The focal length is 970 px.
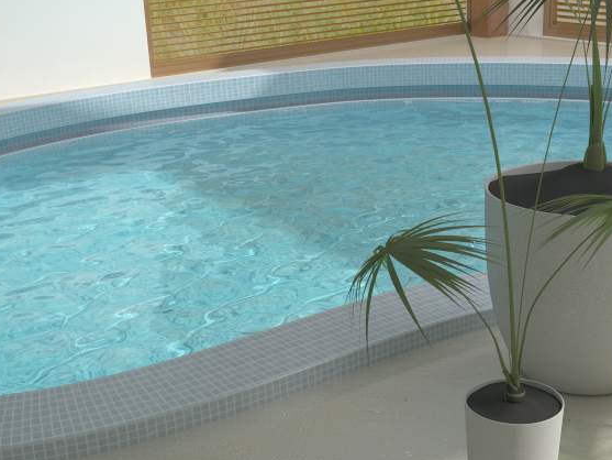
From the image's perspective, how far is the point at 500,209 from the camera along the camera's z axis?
2990 millimetres

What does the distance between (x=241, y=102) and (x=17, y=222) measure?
342 centimetres

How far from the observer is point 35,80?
882cm

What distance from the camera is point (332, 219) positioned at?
19.2ft

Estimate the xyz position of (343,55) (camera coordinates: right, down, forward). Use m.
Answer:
(0.40, -1.84, 10.40)

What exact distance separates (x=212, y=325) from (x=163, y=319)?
25cm

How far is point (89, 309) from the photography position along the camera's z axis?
4682 millimetres

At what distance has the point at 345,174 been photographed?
682 cm

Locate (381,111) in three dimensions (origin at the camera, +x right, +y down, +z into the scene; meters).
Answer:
(0.68, -1.06, 8.80)

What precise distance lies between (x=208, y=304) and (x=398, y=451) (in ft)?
6.54

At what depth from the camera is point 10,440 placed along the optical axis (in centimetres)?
286

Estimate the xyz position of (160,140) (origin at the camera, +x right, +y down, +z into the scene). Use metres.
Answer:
(-1.20, -0.74, 8.12)

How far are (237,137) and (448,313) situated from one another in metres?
4.76

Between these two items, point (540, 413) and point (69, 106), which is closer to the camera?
point (540, 413)

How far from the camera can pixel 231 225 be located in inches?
230

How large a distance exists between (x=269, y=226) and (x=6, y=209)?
185 centimetres

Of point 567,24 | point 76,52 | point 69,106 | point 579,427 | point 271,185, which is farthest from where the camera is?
point 567,24

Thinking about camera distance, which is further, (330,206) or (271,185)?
(271,185)

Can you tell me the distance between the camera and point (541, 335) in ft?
9.85

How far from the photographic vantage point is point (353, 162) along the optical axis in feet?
23.4

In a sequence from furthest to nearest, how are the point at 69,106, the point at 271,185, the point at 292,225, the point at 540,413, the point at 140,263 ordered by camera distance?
the point at 69,106, the point at 271,185, the point at 292,225, the point at 140,263, the point at 540,413

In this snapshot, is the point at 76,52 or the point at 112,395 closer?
the point at 112,395

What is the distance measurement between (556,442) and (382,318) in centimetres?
124
